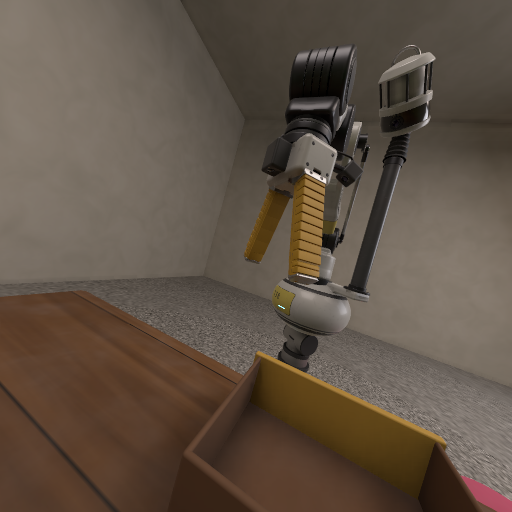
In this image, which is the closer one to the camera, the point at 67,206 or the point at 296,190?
the point at 296,190

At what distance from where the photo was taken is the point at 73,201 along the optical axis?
235.3 centimetres

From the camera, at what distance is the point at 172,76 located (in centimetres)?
306.4

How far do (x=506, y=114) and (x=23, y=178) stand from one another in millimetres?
6783

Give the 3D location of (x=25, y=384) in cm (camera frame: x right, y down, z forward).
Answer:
(-20.0, 11.1, 16.8)

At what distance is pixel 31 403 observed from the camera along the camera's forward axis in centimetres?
15.5

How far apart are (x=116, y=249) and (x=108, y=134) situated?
155.6cm

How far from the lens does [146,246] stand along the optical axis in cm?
343.1

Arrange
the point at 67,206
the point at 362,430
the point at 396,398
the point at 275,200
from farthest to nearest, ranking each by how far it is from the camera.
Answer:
1. the point at 67,206
2. the point at 396,398
3. the point at 275,200
4. the point at 362,430

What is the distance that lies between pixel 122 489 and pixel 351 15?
4265mm

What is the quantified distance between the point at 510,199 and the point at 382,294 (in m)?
2.543

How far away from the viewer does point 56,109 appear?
2032 mm

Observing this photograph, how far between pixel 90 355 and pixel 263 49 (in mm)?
4680

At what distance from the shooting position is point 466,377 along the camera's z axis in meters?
3.008

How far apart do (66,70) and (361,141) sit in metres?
3.137

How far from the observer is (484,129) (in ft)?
11.323

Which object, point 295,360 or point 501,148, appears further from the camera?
point 501,148

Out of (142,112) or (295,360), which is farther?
(142,112)

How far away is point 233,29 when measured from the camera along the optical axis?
120.69 inches

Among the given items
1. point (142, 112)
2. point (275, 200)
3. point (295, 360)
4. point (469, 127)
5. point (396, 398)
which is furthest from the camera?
point (469, 127)

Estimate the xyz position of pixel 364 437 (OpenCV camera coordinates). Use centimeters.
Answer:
(9.6, 16.0, 17.2)

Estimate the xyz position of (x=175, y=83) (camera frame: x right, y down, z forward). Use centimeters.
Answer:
(-130.1, -278.8, 313.9)

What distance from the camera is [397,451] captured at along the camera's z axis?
0.534 feet
